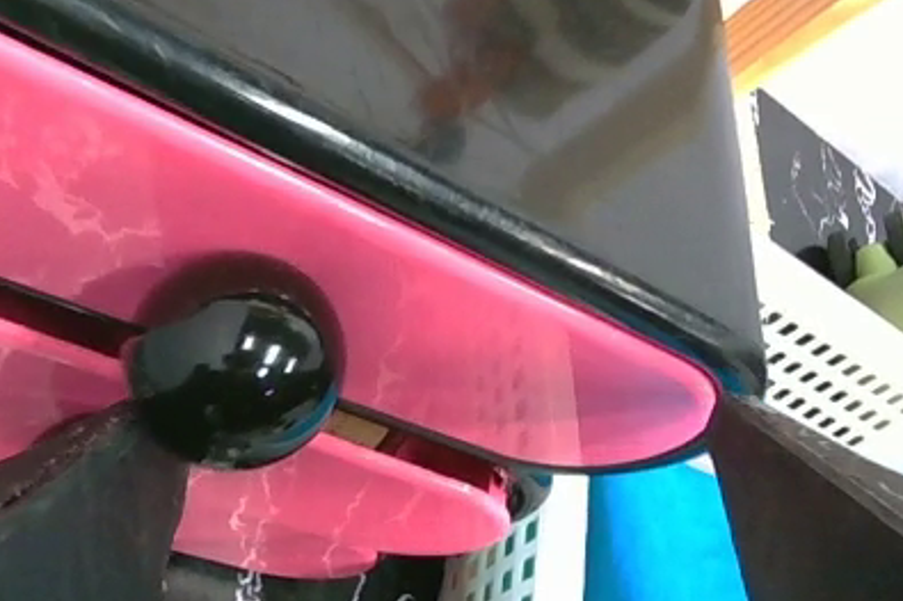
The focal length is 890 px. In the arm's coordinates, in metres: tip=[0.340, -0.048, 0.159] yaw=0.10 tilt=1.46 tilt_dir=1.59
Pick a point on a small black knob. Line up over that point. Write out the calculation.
Small black knob: pixel (234, 385)
Where the gripper would land: (349, 481)
Error right in the picture ≈ -0.042 m
Error up in the picture ≈ -0.010 m (as if seen from straight overhead; perspective puts the point's pixel above the landing spot)
Picture right, in the arm's axes = (cos(yaw), sin(yaw)) = (cos(0.10), sin(0.10)) = (0.995, 0.100)
Picture up, in the arm's axes = (-sin(yaw), cos(yaw)) = (-0.100, 0.995)
Move = error right * picture right + error up * picture up = -0.042 * (0.995, 0.100) + (-0.010) * (-0.100, 0.995) = (-0.041, -0.014) m
Goal = tip + move = (0.340, -0.048) + (-0.041, -0.014) = (0.299, -0.062) m
Distance to move = sqrt((-0.041)^2 + (-0.014)^2) = 0.043 m
Lined up already (within 0.02 m)? 0.043 >= 0.02, so no
